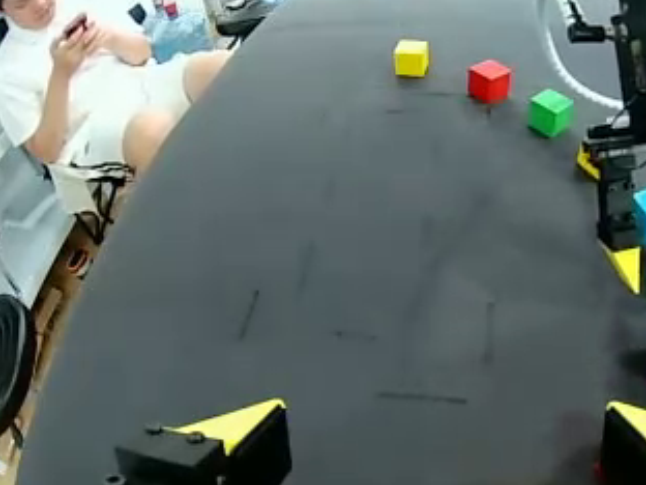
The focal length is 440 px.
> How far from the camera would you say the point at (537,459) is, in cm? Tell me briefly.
The camera is separated from the point at (537,459) by 20.2 centimeters.
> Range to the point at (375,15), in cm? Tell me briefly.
The point at (375,15) is at a depth of 56.6 centimeters.
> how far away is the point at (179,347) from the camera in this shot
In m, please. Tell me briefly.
The point at (179,347) is at a depth of 0.302 meters.
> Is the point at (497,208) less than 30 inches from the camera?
yep
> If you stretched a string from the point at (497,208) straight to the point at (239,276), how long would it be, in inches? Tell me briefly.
The Euclidean distance from the point at (497,208) to the point at (239,276) measures 8.1 inches.
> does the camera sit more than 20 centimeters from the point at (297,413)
yep
